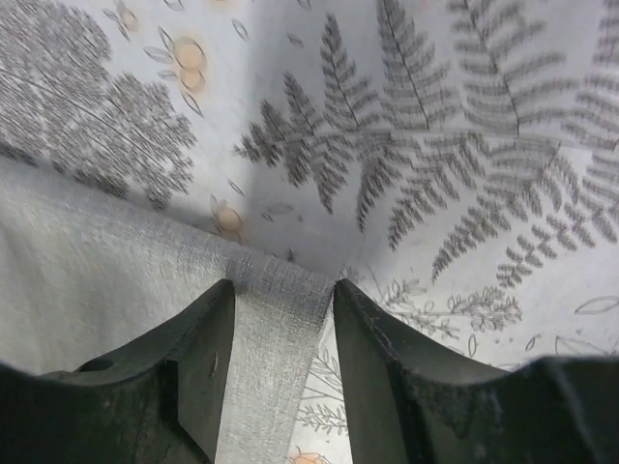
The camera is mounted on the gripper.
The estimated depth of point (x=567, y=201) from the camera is 128 mm.
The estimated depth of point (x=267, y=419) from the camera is 188 mm.
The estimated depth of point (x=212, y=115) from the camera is 145 mm.
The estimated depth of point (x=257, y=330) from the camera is 164 mm.
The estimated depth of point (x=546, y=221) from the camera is 131 mm.
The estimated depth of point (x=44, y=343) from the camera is 211 mm.
